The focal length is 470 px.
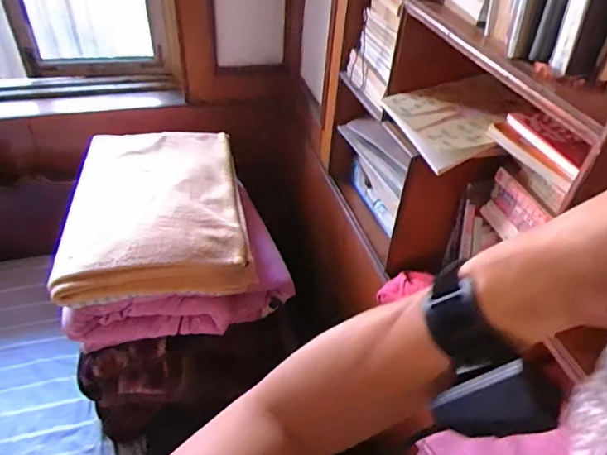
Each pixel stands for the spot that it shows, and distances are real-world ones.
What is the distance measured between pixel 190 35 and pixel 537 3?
1.084 m

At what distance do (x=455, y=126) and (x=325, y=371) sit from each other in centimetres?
51.8

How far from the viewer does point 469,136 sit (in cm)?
71.1

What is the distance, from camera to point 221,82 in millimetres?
1552

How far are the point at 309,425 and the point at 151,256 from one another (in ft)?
2.075

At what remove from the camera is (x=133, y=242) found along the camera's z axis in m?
0.861

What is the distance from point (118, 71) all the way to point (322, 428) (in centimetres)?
144.9

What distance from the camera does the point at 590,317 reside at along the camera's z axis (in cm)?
23.9

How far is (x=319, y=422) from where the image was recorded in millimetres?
319

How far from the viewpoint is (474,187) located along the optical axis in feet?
2.772

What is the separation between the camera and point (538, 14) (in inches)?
20.48

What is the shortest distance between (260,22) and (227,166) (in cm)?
64.4

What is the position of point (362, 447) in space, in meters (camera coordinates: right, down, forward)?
(0.107, 0.402, 0.851)

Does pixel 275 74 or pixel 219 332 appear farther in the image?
pixel 275 74

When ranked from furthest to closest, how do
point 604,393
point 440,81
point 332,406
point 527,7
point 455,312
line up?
1. point 440,81
2. point 527,7
3. point 332,406
4. point 455,312
5. point 604,393

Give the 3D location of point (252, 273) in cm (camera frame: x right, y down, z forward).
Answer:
(-10.2, 9.3, 94.6)

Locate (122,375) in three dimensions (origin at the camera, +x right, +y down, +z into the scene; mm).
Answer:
(-397, 323, 1022)

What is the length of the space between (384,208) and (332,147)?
249 mm

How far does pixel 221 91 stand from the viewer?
1576 mm

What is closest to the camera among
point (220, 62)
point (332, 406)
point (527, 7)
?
point (332, 406)

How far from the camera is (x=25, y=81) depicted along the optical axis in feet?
4.481

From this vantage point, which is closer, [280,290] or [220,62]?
[280,290]

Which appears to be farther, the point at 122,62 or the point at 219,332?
the point at 122,62
